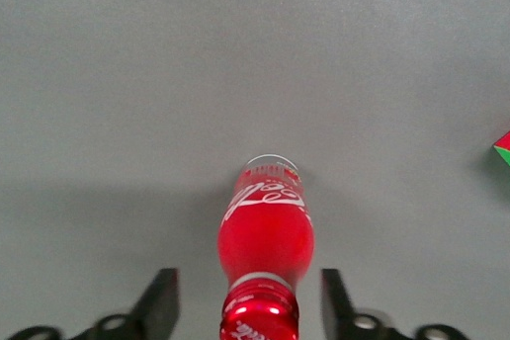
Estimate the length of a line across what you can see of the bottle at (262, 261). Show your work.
True span ≈ 4.2 cm
Opposite edges: (219, 255), (307, 269)
Apparent span = √((307 - 219)² + (269 - 255)²) = 89 px
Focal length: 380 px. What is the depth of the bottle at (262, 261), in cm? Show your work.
Distance from the camera = focal length · true span / apparent span = 380 · 4.2 / 89 = 17.9 cm
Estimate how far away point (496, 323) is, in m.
0.333
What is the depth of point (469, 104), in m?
0.295
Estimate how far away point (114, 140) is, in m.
0.301
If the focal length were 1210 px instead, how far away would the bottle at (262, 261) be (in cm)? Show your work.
Distance from the camera = focal length · true span / apparent span = 1210 · 4.2 / 89 = 57.1 cm
